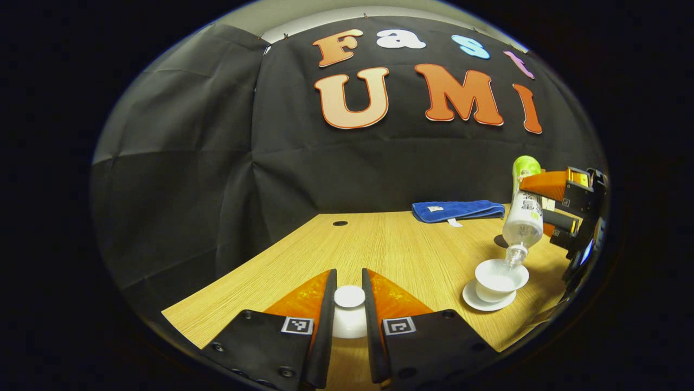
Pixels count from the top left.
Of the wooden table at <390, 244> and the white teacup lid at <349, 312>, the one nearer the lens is the white teacup lid.
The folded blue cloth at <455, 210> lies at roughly 56.8cm from the camera.
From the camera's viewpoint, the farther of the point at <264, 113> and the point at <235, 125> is the point at <264, 113>.
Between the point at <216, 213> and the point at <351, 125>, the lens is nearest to the point at <216, 213>.
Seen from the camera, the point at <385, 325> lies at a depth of 6.3cm.
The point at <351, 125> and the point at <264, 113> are 41.3cm apart.
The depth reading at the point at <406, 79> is 53.3cm.
